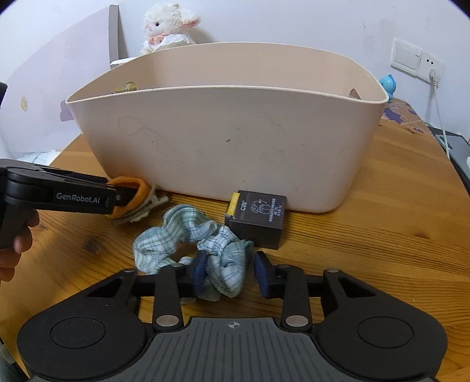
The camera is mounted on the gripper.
Does the small dark cube-shaped box measure wider than 24 mm across? Reply YES or NO. YES
Between the blue figurine and the green-white plaid cloth, which is at greater depth? The blue figurine, it's more distant.
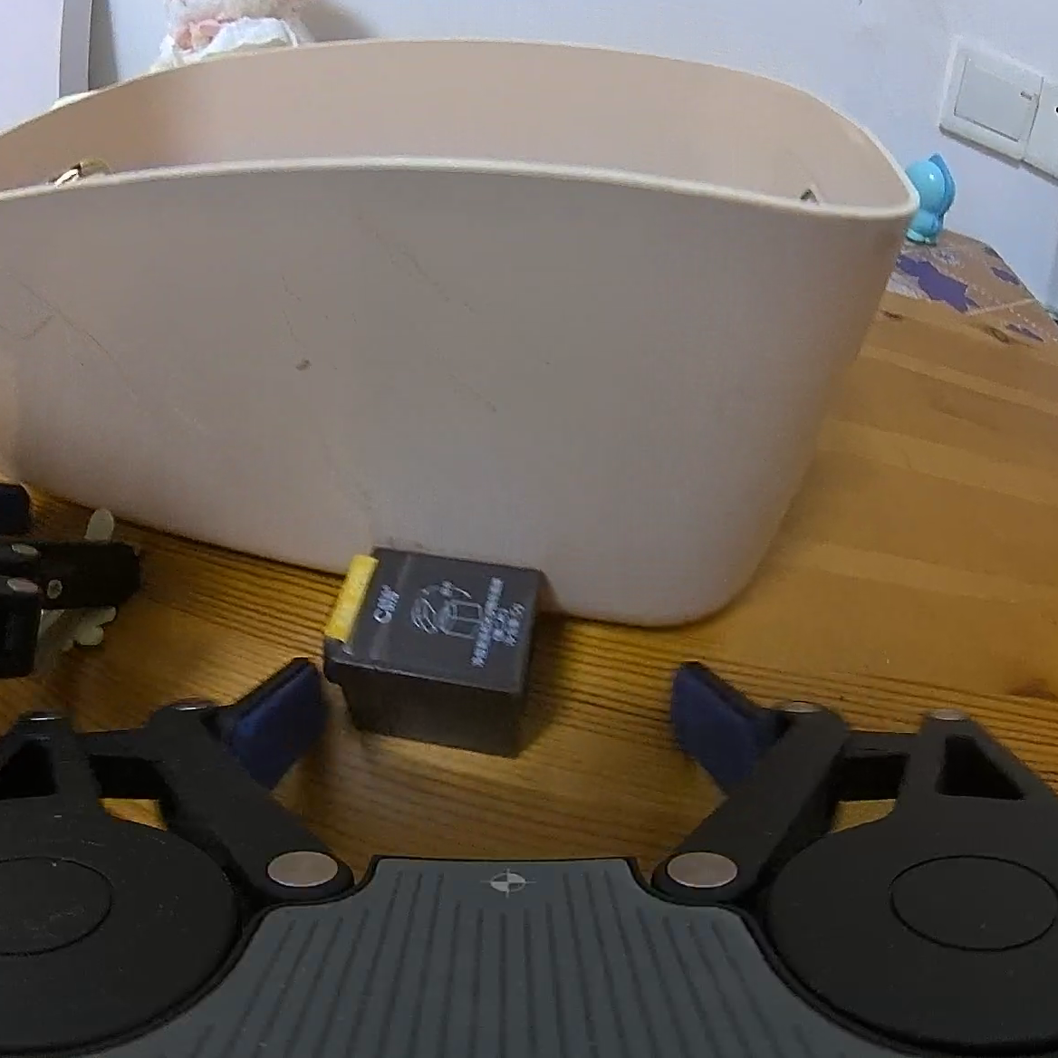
Does the small black box measure wider than 18 mm across? Reply YES or NO. YES
Between the small black box and the beige plastic bin, which is at greater depth? The small black box, it's more distant.
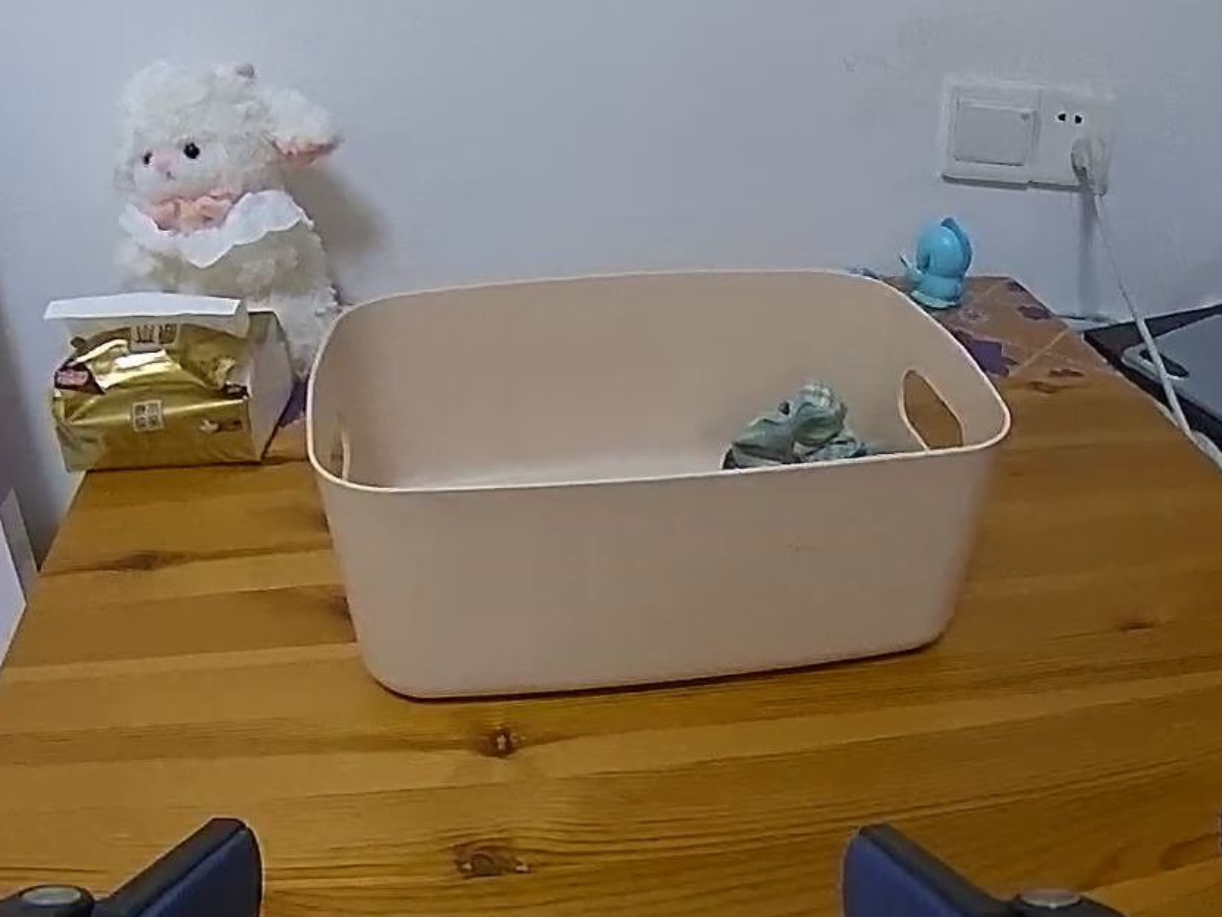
Does the beige basket measure wider than 600 mm across? Reply YES or NO. NO
Between the gold packet seen at 166,375 and the beige basket, which is at greater depth? The gold packet, it's more distant.
